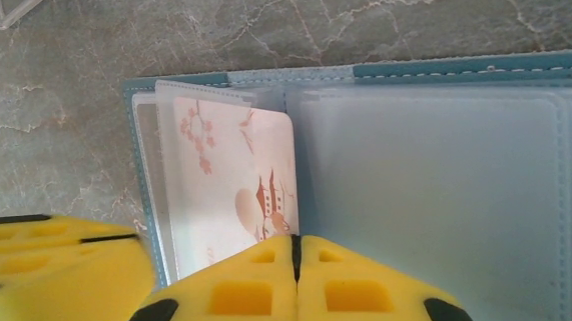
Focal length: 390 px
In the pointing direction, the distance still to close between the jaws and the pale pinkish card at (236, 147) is 0.9 inches.
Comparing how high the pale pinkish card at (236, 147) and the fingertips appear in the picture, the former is higher.
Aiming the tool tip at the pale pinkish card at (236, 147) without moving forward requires 0.7 inches to the left and 0.6 inches up.
